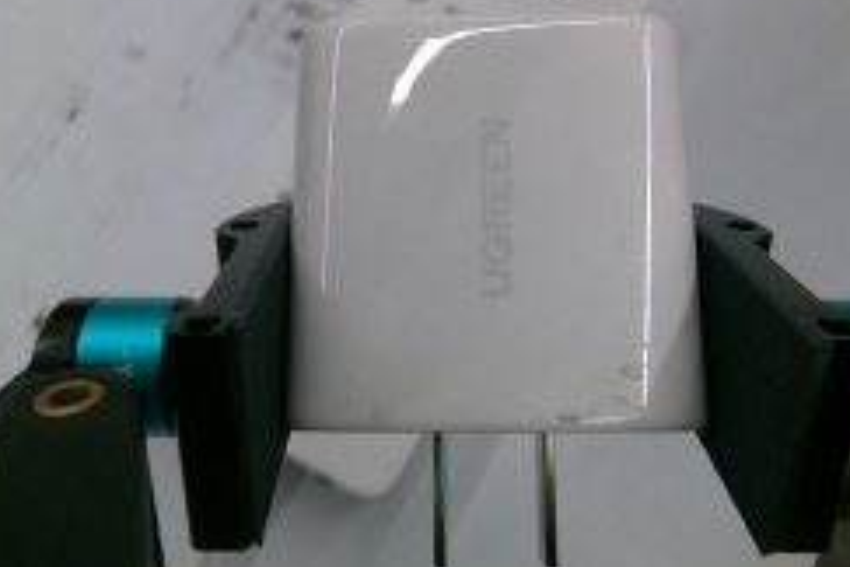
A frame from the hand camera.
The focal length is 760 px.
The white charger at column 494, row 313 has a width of 5.1cm.
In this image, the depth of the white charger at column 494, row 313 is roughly 9.4cm.
